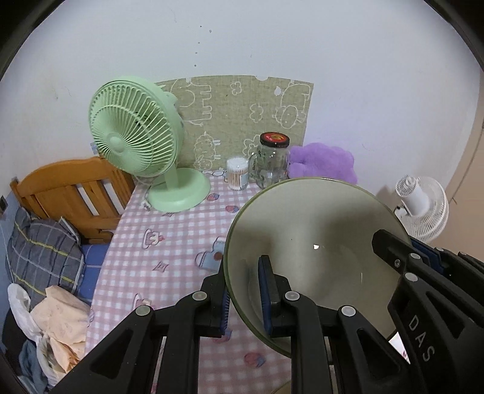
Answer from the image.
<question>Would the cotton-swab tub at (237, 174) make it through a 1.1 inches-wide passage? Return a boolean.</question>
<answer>false</answer>
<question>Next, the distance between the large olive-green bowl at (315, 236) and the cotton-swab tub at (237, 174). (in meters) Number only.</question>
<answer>0.328</answer>
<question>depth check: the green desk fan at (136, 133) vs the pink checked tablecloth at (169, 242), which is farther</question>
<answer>pink checked tablecloth</answer>
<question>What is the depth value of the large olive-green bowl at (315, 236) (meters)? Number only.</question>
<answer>0.146</answer>
